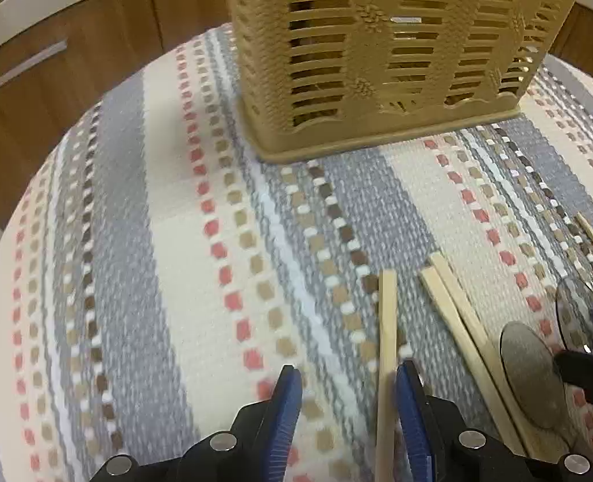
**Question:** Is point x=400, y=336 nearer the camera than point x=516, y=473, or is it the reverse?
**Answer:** point x=516, y=473

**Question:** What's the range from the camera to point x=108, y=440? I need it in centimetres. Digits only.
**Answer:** 11.5

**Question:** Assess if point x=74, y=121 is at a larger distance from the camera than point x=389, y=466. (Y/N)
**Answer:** Y.

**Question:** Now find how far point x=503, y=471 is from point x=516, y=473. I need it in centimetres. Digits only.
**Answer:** 0.3

